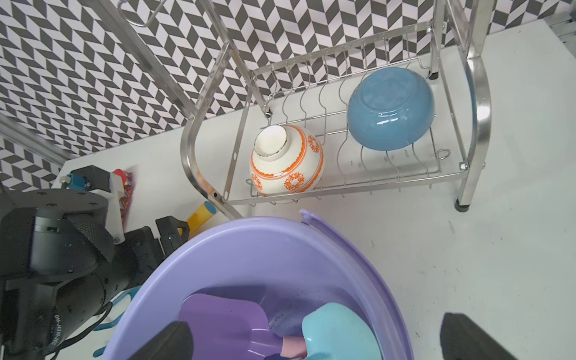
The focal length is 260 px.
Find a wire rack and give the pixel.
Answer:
(478,119)

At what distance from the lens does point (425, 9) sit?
41.6cm

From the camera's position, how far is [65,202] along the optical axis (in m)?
0.236

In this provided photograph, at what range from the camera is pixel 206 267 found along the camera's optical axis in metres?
0.232

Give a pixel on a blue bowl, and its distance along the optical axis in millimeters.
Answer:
[389,110], 303 millimeters

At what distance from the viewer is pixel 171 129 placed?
64.8 cm

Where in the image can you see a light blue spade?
(342,343)

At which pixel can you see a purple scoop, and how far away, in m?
(226,330), 0.238 m

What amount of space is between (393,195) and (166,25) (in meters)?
0.461

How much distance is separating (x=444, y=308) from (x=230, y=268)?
9.08 inches

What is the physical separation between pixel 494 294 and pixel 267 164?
0.928ft

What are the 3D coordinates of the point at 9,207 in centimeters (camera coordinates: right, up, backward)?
(-20.8, -1.9, -20.3)

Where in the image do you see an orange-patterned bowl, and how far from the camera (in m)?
[286, 163], 0.320 m

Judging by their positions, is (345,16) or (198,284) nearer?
(198,284)

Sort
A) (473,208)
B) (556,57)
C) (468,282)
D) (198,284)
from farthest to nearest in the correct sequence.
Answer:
1. (556,57)
2. (473,208)
3. (468,282)
4. (198,284)

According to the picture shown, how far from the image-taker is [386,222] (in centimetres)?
33.5

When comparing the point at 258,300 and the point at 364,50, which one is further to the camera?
the point at 364,50

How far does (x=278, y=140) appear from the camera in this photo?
0.322 m

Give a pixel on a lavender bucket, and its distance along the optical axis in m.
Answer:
[270,251], 0.225 m

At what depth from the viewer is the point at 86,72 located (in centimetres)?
53.3

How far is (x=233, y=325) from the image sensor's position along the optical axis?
242 mm

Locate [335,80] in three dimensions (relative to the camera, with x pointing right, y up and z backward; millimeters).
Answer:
(96, 183, -507)

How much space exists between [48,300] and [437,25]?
0.525m
